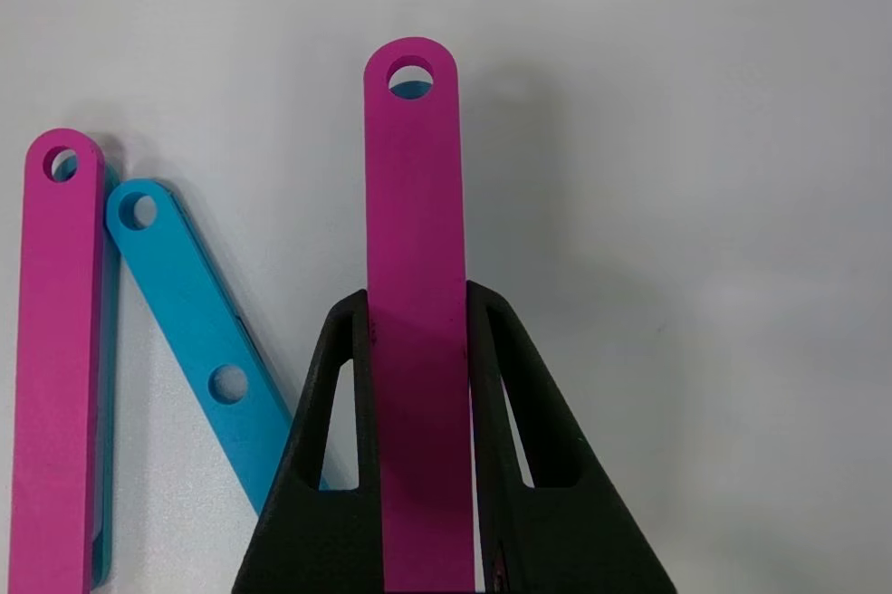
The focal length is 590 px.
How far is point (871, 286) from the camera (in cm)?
14.6
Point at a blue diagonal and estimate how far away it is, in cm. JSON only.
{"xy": [194, 335], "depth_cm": 14.9}
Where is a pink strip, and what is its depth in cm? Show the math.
Location: (415, 226)
Endpoints: (368, 317), (466, 313)
Apparent span = sqrt((466 - 368)**2 + (317 - 313)**2) = 98 px
Real span ~ 2.0 cm
Depth = focal length * real span / apparent span = 590 * 2.0 / 98 = 12.0 cm
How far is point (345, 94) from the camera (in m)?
0.158
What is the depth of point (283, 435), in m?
0.147
